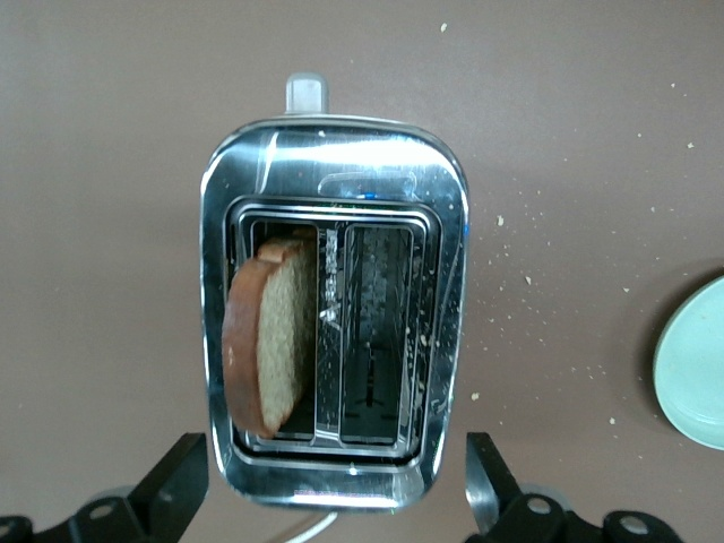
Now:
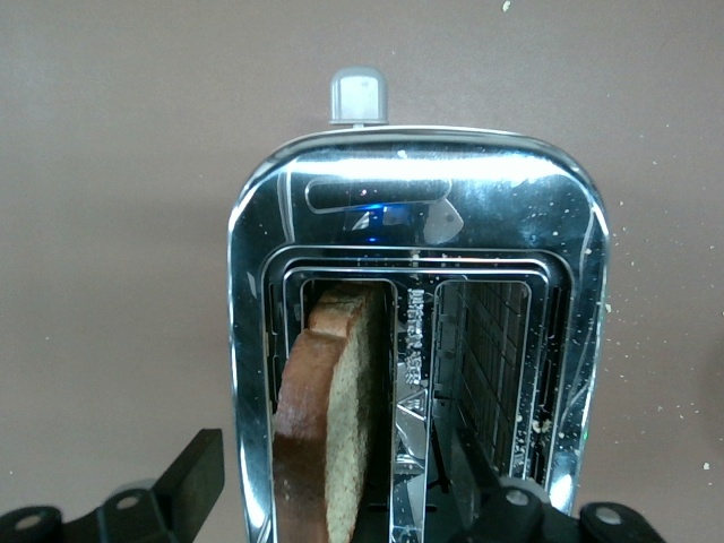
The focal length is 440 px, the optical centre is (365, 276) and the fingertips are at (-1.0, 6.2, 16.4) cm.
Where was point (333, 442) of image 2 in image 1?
[266, 331]
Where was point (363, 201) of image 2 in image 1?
[295, 166]
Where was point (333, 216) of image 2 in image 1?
[274, 175]
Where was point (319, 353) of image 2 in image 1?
[258, 267]
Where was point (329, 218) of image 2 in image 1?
[272, 177]
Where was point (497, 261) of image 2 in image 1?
[392, 214]
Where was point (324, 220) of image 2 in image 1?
[268, 178]
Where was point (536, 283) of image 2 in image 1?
[416, 228]
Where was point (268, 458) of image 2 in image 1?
[222, 348]
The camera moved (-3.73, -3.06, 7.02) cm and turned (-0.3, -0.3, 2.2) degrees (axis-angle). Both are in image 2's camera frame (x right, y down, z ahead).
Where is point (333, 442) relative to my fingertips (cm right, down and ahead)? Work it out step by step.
Match in image 1: (266, 331)
Lens distortion: small
Corrected for the turn = (266, 331) rotated by (0.3, 0.3, -2.2) degrees = (271, 332)
Disparity in y = 332 - 442 = -110 px
Pixels from centre = 332 - 276 = 56 px
Depth = (focal length * move down - pixels from centre * move ahead) / disparity = (440 * (-3.06) - 56 * 7.02) / (-110) = (-1346.4 - 393.12) / (-110) = -1739.52 / (-110) = 15.8 cm
Right of the camera = (x - centre x) * depth / focal length = (333 - 365) * 15.8 / 440 = -1.1 cm
Down from the camera = (y - centre y) * depth / focal length = (442 - 276) * 15.8 / 440 = 6.0 cm
From the fingertips = (right, down, depth) - fingertips = (-1.1, 6.0, 15.8) - (-1.0, 6.2, 16.4) = (-0.1, -0.2, -0.6) cm
Would the fingertips close on that exact spot? yes
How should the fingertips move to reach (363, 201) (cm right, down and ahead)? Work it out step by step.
Match in image 1: (295, 166)
Lens distortion: small
Corrected for the turn = (295, 166) rotated by (0.3, 0.3, -2.2) degrees = (293, 166)
Disparity in x = 293 - 363 = -70 px
Pixels from centre = 293 - 365 = -72 px
Depth = (focal length * move right - pixels from centre * move ahead) / disparity = (440 * (-3.73) - (-72) * 7.02) / (-70) = (-1641.2 - (-505.44)) / (-70) = -1135.76 / (-70) = 16.2 cm
Right of the camera = (x - centre x) * depth / focal length = (363 - 365) * 16.2 / 440 = -0.1 cm
Down from the camera = (y - centre y) * depth / focal length = (201 - 276) * 16.2 / 440 = -2.8 cm
From the fingertips = (right, down, depth) - fingertips = (-0.1, -2.8, 16.2) - (-1.0, 6.2, 16.4) = (0.9, -9.0, -0.2) cm
Would the fingertips close on that exact spot? no
